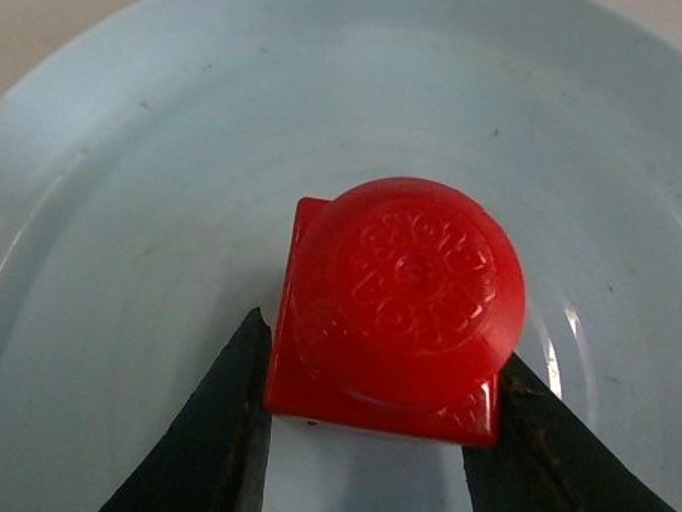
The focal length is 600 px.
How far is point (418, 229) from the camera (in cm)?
7.3
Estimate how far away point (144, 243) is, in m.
0.13
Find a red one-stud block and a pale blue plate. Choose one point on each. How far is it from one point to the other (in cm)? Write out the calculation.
Red one-stud block: at (403, 313), depth ~ 6.9 cm
Pale blue plate: at (80, 261), depth ~ 12.5 cm
Difference across the image ~ 5.9 cm
Depth difference = 12.5 - 6.9 = 5.6 cm
Straight-line distance = sqrt(difference across the image**2 + depth difference**2) = sqrt(5.9**2 + 5.6**2) = 8.1 cm
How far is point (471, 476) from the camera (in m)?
0.09
